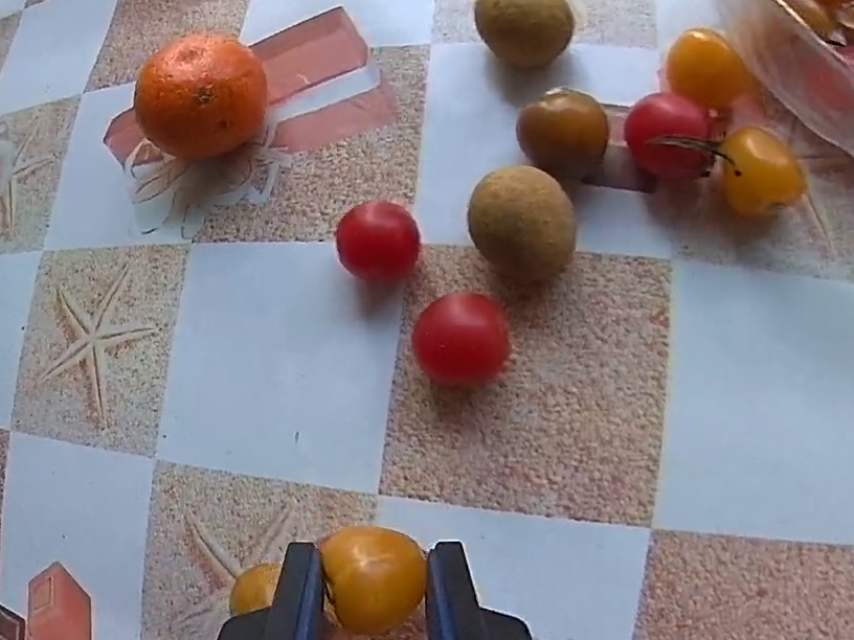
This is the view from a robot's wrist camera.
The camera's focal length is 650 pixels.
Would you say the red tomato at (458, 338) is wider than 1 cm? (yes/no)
yes
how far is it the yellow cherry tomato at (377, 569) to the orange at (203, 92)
Best guess: 12.7 cm.
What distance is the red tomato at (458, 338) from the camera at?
It's roughly 13.7 cm from the lens.
